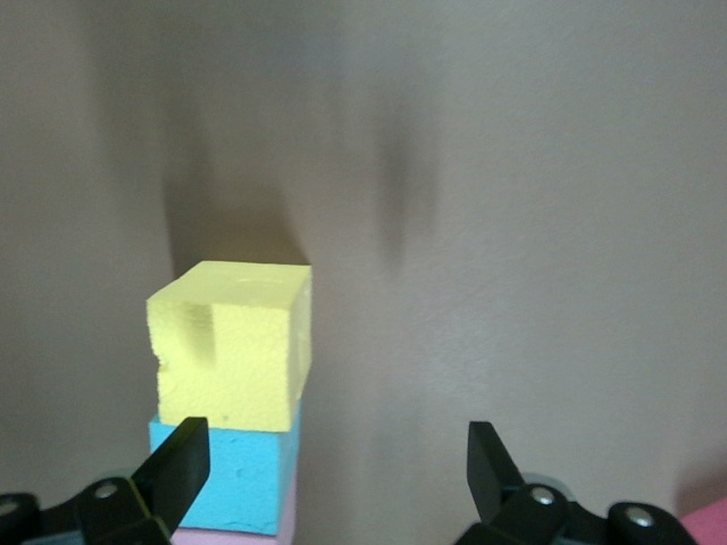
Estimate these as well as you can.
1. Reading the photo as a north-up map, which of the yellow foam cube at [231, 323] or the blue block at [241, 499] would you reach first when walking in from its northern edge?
The yellow foam cube
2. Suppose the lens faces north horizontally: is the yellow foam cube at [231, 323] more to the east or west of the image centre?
West
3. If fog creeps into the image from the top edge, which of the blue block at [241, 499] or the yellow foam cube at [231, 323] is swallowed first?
The yellow foam cube
